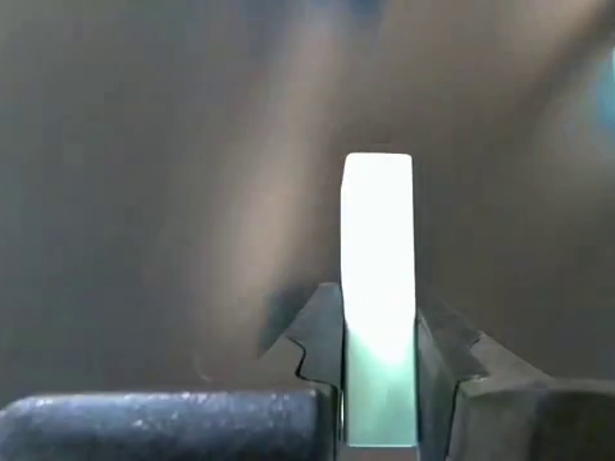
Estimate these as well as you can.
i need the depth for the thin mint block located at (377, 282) 3.2 in
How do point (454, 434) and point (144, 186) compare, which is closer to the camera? Point (454, 434)
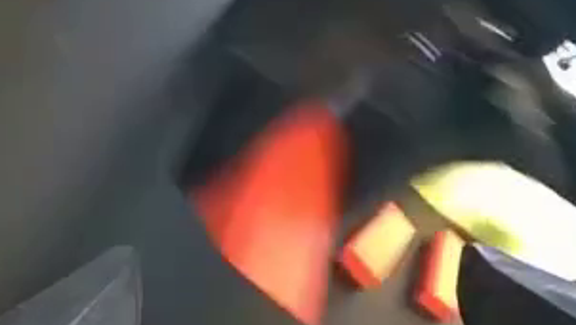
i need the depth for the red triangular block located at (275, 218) 6.0 in
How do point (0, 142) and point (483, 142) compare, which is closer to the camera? Point (483, 142)
